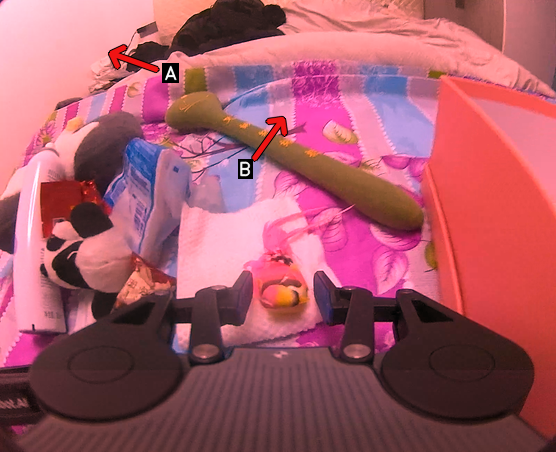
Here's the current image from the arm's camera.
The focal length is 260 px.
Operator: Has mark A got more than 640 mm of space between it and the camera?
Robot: yes
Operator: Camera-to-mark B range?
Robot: 354 mm
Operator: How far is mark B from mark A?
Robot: 2005 mm
